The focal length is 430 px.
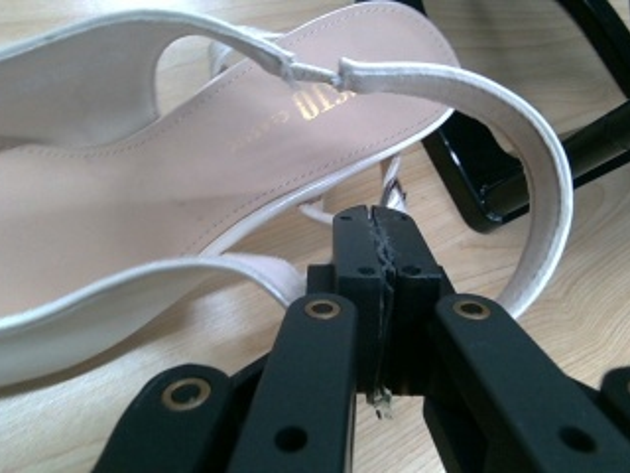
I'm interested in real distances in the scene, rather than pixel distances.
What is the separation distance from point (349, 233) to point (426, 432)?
10.7 cm

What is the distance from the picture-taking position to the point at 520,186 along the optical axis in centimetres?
19.1

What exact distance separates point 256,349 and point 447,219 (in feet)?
0.38

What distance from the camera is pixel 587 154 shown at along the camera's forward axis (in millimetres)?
162

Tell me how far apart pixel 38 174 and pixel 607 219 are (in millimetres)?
302

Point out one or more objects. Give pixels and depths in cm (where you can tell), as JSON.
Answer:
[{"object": "sling strap", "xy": [542, 198]}, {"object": "pale sandal", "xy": [154, 188], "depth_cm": 14.4}, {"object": "insole", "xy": [317, 101]}]

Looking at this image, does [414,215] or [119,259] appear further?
[414,215]

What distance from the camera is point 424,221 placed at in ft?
0.67

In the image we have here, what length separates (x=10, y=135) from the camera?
0.412 ft

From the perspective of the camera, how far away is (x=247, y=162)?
150mm

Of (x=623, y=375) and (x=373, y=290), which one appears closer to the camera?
(x=623, y=375)

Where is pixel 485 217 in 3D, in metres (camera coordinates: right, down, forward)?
(0.084, -0.009, 0.209)

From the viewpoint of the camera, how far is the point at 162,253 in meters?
0.14

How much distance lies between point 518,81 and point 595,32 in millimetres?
127

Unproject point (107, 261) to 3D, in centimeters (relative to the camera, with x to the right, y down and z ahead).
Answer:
(-6.4, 0.8, 13.3)

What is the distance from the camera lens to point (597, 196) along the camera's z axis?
0.886 ft

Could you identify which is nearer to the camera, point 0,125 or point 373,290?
point 373,290

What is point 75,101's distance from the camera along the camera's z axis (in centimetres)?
13.8
